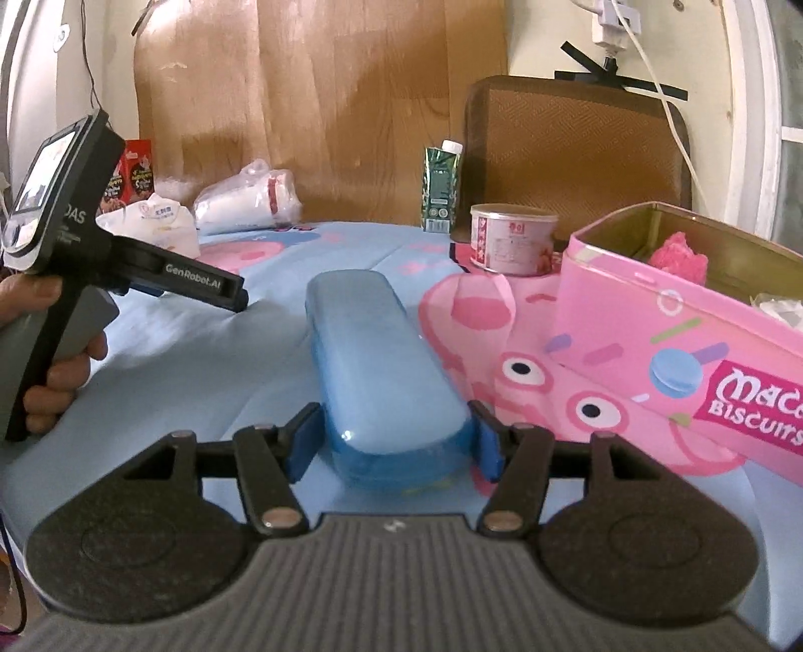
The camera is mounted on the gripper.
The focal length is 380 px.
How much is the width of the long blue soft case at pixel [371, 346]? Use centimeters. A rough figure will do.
4 cm

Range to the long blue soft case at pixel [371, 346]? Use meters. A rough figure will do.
0.14 m

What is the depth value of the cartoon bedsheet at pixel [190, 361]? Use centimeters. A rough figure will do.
21 cm

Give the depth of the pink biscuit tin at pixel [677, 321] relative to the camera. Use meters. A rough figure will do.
0.14 m

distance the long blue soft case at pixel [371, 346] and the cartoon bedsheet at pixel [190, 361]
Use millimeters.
134 mm

